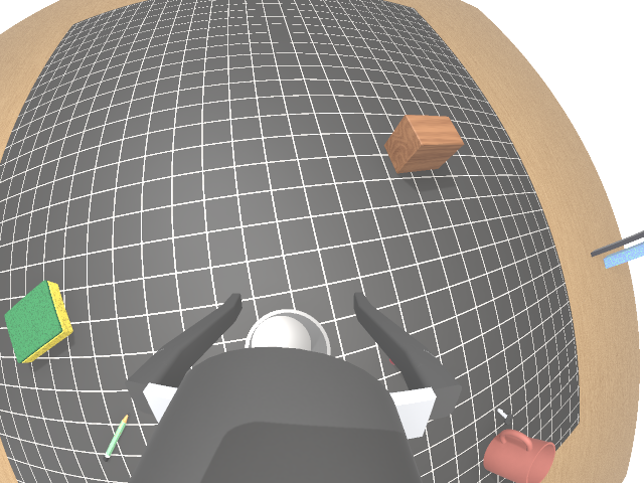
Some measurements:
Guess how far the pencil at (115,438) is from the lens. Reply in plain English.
The depth is 20.2 centimeters.

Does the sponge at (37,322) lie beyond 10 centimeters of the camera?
yes

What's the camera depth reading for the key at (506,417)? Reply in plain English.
It's roughly 31.8 centimeters from the lens.

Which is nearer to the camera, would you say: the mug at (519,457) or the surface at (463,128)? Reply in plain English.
The mug at (519,457) is in front.

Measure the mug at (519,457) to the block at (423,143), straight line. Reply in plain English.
Close to 48.3 centimeters.

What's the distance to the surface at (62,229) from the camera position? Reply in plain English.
Close to 26.5 centimeters.

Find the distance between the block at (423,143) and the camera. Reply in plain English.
Roughly 33.2 centimeters from the viewpoint.

